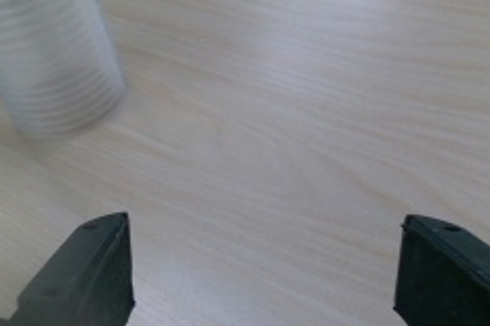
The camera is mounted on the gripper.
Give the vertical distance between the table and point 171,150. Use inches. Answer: approx. 0.0 inches
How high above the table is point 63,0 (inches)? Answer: approx. 2.6 inches
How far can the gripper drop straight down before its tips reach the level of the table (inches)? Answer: approx. 2.4 inches
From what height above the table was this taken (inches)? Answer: approx. 6.1 inches
